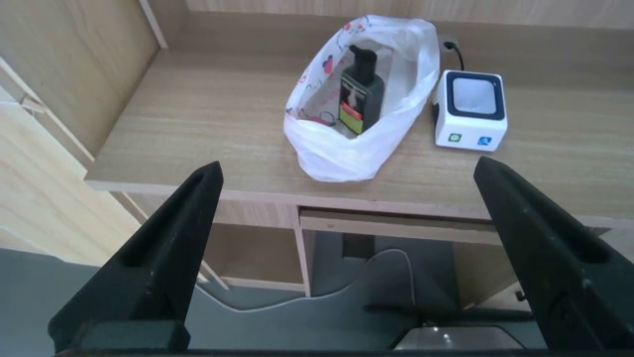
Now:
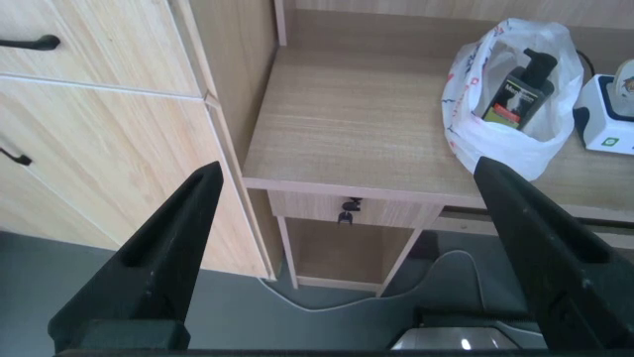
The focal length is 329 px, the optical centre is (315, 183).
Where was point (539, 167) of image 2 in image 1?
[366, 164]
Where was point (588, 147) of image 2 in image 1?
[438, 143]
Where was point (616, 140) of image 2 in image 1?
[460, 136]
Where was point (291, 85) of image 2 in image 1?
[160, 88]
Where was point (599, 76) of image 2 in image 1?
[448, 72]
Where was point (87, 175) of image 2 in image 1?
out of view
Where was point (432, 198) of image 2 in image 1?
[271, 198]
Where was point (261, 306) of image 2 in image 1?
[191, 307]
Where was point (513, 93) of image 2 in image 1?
[349, 90]
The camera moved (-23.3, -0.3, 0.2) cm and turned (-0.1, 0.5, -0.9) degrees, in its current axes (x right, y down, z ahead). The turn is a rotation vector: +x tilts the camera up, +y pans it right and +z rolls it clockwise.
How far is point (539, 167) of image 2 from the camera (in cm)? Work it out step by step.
Same point in image 1: (366, 164)
Lens distortion: small
Without the rotation = (366, 164) rotated by (0.1, -0.5, 0.9) degrees = (363, 164)
Shift in x = 363 - 539 = -176 px
Pixels from centre = 363 - 315 = 48 px
Depth = (focal length × move right - pixels from centre × move ahead) / shift = (329 × (-23.3) - 48 × 0.2) / (-176) = (-7665.7 - 9.6) / (-176) = -7675.3 / (-176) = 43.6 cm
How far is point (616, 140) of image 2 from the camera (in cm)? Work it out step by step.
Same point in image 1: (460, 136)
Lens distortion: small
Without the rotation = (460, 136) rotated by (0.1, -0.5, 0.9) degrees = (457, 138)
Shift in x = 457 - 616 = -159 px
Pixels from centre = 457 - 315 = 142 px
Depth = (focal length × move right - pixels from centre × move ahead) / shift = (329 × (-23.3) - 142 × 0.2) / (-159) = (-7665.7 - 28.4) / (-159) = -7694.1 / (-159) = 48.4 cm
